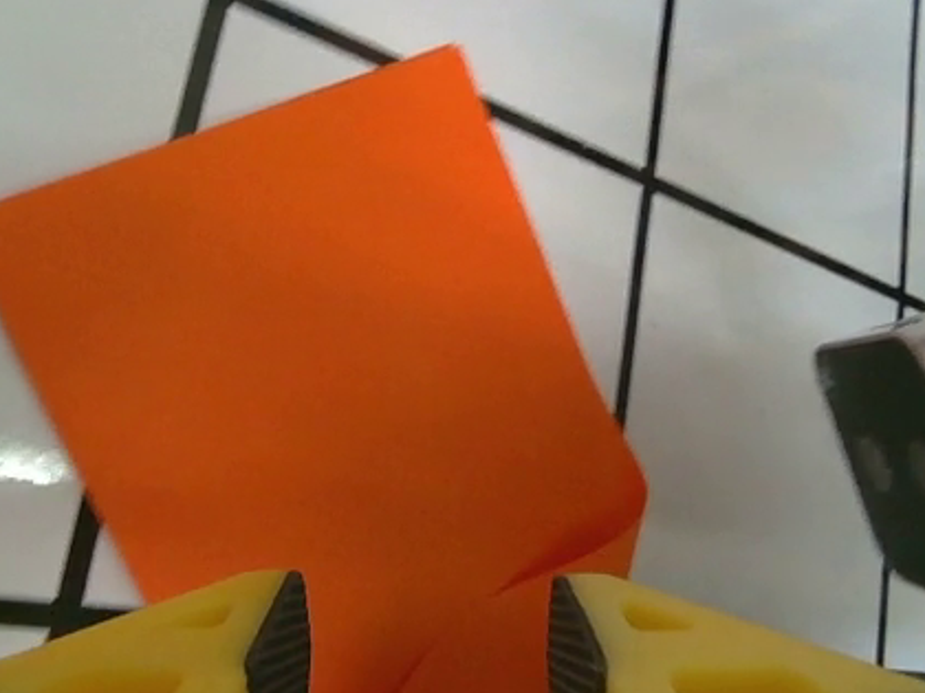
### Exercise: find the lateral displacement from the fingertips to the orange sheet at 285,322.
left by 2.3 cm

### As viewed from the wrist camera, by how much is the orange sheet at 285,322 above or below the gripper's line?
up by 0.5 cm

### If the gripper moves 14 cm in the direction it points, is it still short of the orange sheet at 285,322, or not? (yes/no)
no

